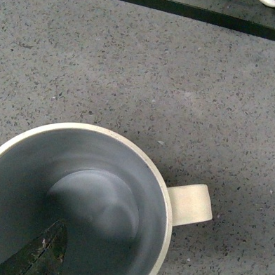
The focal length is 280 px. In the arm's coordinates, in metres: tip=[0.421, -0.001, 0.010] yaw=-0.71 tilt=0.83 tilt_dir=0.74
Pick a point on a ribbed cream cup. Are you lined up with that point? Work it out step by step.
Ribbed cream cup: pixel (69, 196)
Where the gripper would land if it went straight down: (167, 229)
Error right in the picture ~ -0.055 m
Error up in the picture ~ 0.028 m
Picture right, in the arm's axes = (cos(yaw), sin(yaw)) = (cos(-0.71), sin(-0.71)) = (0.758, -0.652)
Picture up, in the arm's axes = (-sin(yaw), cos(yaw)) = (0.652, 0.758)
Move = error right * picture right + error up * picture up = -0.055 * (0.758, -0.652) + 0.028 * (0.652, 0.758) = (-0.023, 0.057) m
Goal = tip + move = (0.421, -0.001) + (-0.023, 0.057) = (0.398, 0.056) m
Length of the move = sqrt((-0.023)**2 + 0.057**2) = 0.061 m
Lined up (within 0.02 m)? 0.061 >= 0.02, so no
